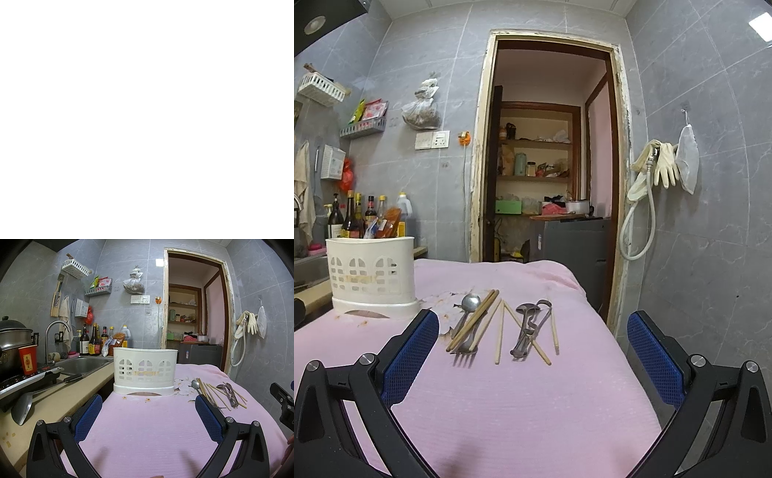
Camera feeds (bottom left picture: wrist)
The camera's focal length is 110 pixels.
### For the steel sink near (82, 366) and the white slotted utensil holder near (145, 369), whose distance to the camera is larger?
steel sink

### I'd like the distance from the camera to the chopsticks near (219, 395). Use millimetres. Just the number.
306

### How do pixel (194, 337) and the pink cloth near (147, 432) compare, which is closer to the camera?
pink cloth near (147, 432)

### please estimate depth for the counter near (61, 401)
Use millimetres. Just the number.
215

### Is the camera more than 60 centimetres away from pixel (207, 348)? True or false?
True.

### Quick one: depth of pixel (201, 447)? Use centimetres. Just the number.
12.9

